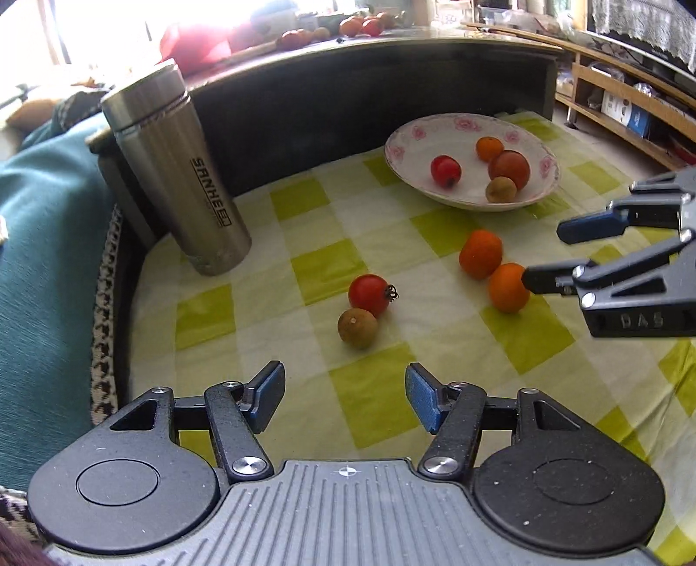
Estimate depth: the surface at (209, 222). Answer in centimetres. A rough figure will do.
24 cm.
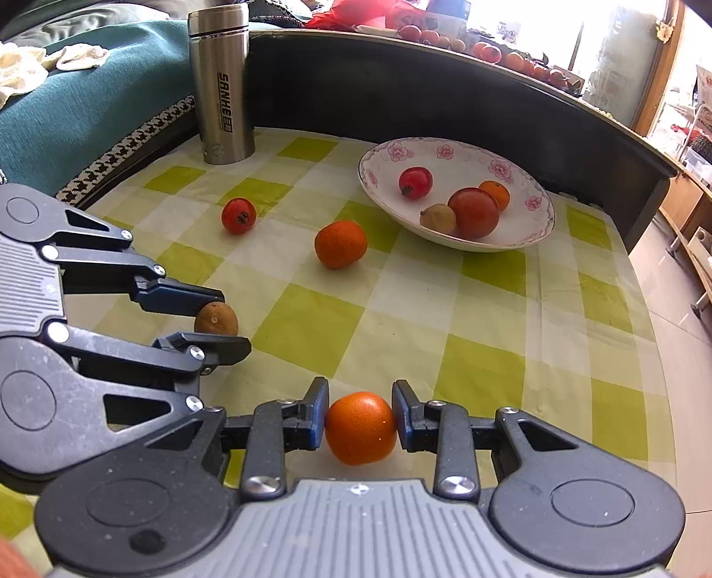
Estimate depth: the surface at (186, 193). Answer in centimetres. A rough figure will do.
29 cm.
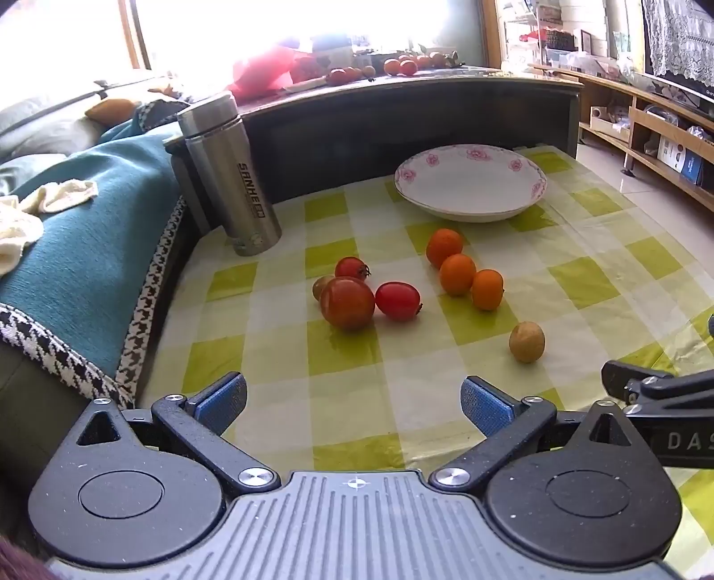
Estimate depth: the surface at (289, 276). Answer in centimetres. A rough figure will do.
33 cm.
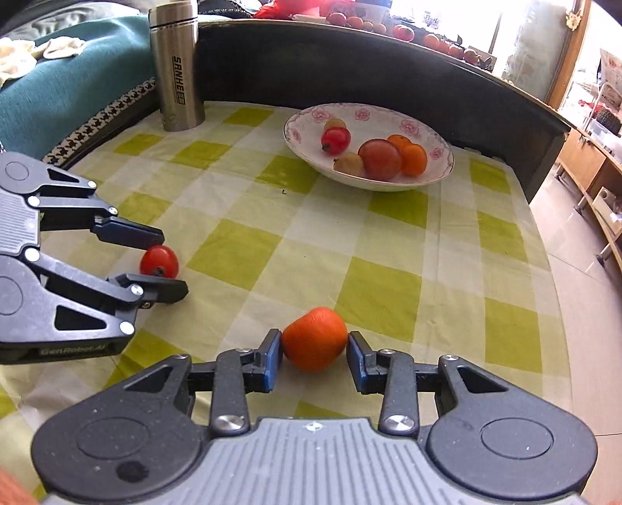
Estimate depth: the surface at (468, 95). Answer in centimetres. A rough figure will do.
28 cm.
